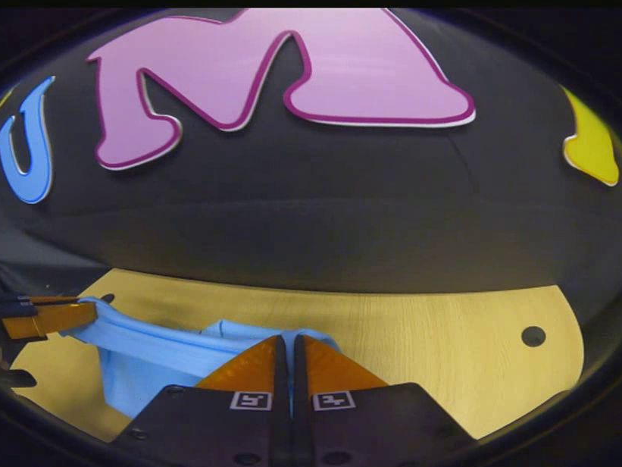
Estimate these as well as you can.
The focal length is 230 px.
How far does the camera sit from the surface at [407, 211], in mm? Just the number.
240
Measure the surface at [376, 212] to the surface at [439, 319], straight line. (Unit: mm) Just the number.
255
Please tell me the depth of the surface at [376, 212] as seen from the camera. (Unit: mm) Just the number.
247
